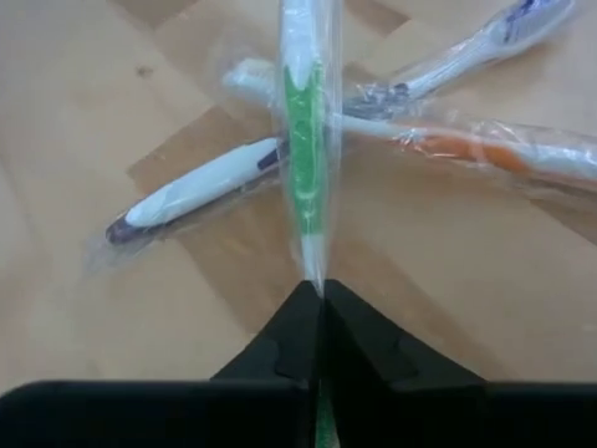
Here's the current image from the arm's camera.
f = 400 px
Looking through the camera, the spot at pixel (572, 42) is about 151 mm away.
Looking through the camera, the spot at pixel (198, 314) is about 124 mm away.
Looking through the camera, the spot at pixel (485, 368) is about 103 mm away.
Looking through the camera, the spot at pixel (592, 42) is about 149 mm away.
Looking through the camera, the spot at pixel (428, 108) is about 147 mm away.
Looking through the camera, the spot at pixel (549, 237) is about 117 mm away.
